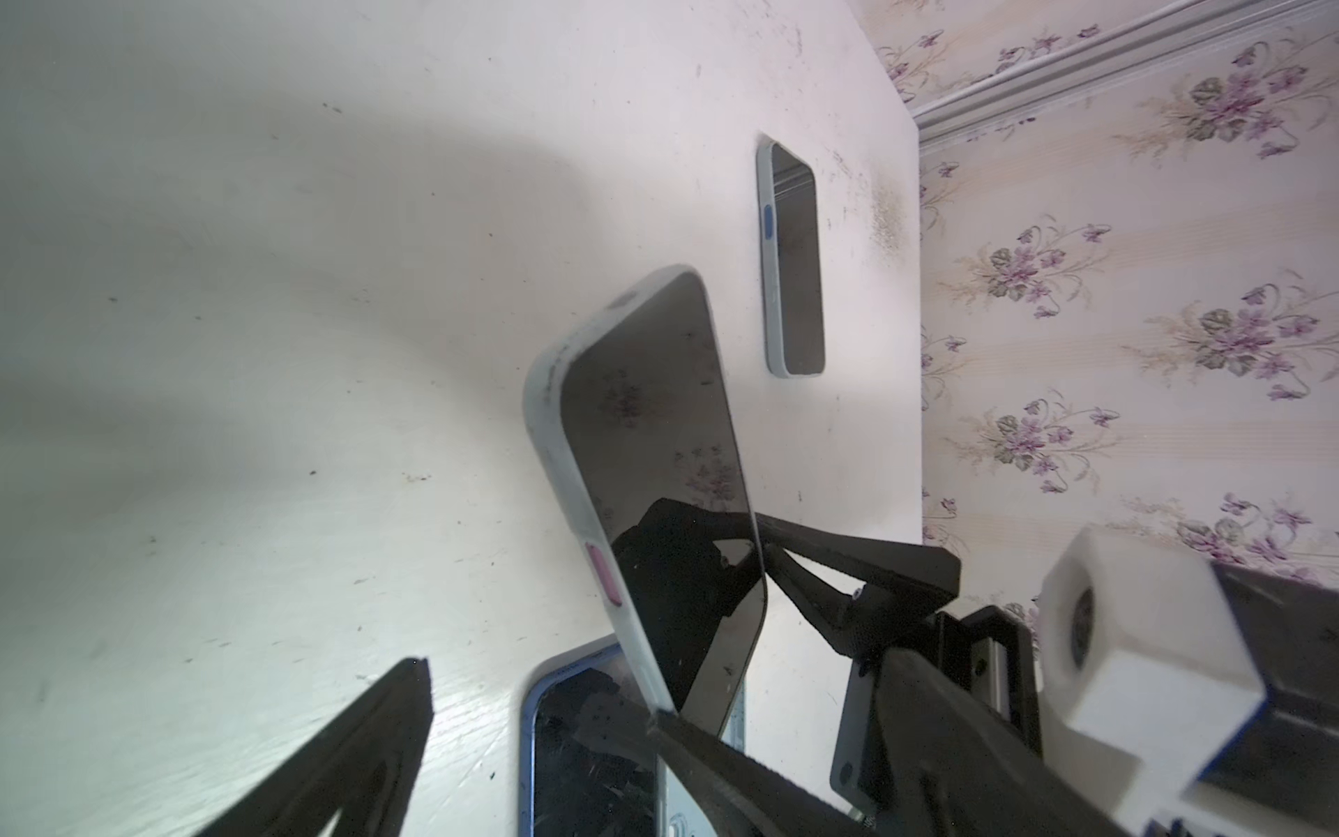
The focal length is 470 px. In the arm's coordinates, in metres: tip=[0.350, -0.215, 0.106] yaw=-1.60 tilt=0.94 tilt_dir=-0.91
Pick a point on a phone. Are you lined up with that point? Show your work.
Phone: at (788, 190)
Going straight down, the gripper lands at: (446, 587)
Error right in the picture ≈ 0.220 m
Error up in the picture ≈ 0.211 m
Picture right, in the arm's axes = (cos(yaw), sin(yaw)) = (cos(-1.60), sin(-1.60)) = (-0.029, -1.000)
Picture up, in the arm's axes = (-sin(yaw), cos(yaw)) = (1.000, -0.029)
Move = error right × picture right + error up × picture up = 0.220 × (-0.029, -1.000) + 0.211 × (1.000, -0.029) = (0.205, -0.226) m
New position = tip + move = (0.350, -0.215) + (0.205, -0.226) = (0.555, -0.441) m
Distance to move = √(0.205² + (-0.226)²) = 0.305 m
Lined up (within 0.02 m)? 0.305 ≥ 0.02, so no
